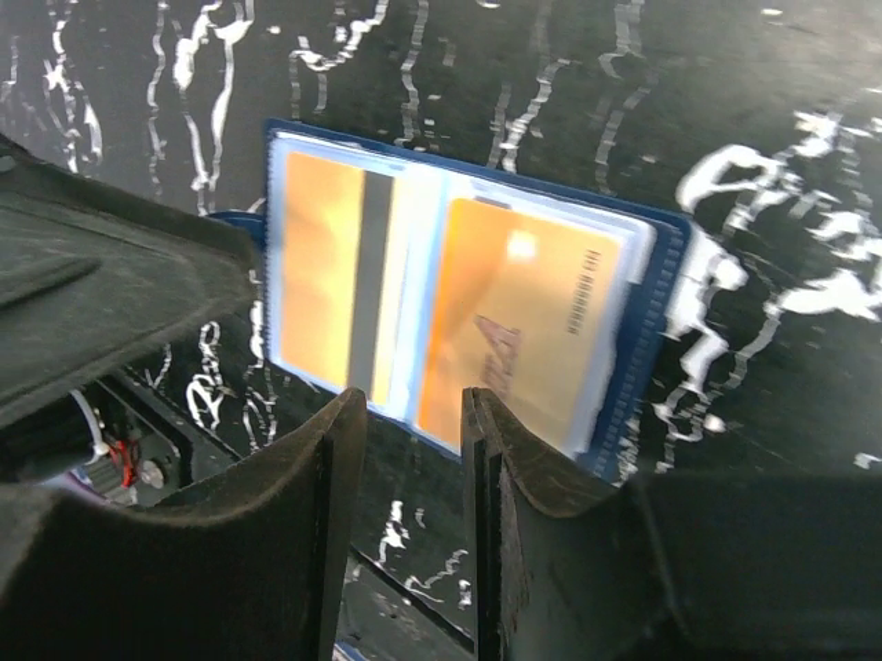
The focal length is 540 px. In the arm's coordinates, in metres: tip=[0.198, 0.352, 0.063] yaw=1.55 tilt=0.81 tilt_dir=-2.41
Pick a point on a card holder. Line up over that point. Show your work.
Card holder: at (430, 276)
Spot straight below the gripper: (479, 358)
Gap right in the picture: about -0.020 m
Gap up in the picture: about 0.026 m
Picture right, in the arm's axes = (cos(yaw), sin(yaw)) = (cos(1.55), sin(1.55)) = (0.021, 1.000)
Picture up, in the arm's axes = (-sin(yaw), cos(yaw)) = (-1.000, 0.021)
Move = gap right * picture right + gap up * picture up = -0.020 * (0.021, 1.000) + 0.026 * (-1.000, 0.021) = (-0.026, -0.019) m
Target = tip + move = (0.198, 0.352) + (-0.026, -0.019) = (0.172, 0.333) m
Length of the move = sqrt((-0.026)^2 + (-0.019)^2) = 0.032 m
Lined up before the move (within 0.02 m)? 0.032 >= 0.02, so no
